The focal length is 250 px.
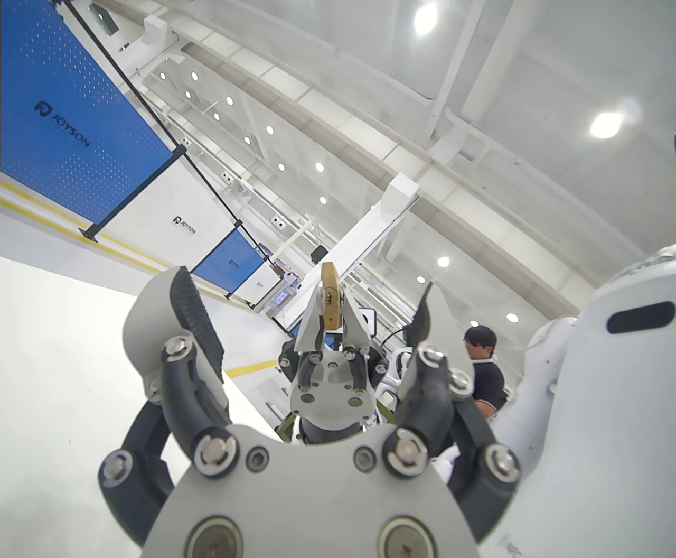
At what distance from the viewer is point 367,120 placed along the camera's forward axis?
5.638m

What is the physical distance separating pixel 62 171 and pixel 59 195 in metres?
0.189

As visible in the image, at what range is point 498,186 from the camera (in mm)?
4805

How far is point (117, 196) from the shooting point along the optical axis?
1973 mm

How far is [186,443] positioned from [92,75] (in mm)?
2238

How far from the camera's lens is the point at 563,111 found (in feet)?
10.691

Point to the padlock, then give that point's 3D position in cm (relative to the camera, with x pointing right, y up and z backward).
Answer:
(330,295), at (0.8, -1.0, -18.4)

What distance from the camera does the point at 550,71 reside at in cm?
306.9

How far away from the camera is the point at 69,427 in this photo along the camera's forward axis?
247mm

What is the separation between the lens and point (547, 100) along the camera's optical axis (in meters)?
3.299

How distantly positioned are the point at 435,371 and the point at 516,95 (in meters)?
5.330

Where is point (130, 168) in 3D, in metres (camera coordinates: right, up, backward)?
(-1.481, 0.886, -1.904)

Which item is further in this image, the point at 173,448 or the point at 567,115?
the point at 567,115

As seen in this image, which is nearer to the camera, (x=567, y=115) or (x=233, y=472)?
(x=233, y=472)

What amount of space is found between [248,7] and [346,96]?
306.7 cm

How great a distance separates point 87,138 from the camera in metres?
1.552

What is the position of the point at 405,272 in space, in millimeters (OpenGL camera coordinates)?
(2427, 261, -7100)

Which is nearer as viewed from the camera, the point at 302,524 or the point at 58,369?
the point at 302,524
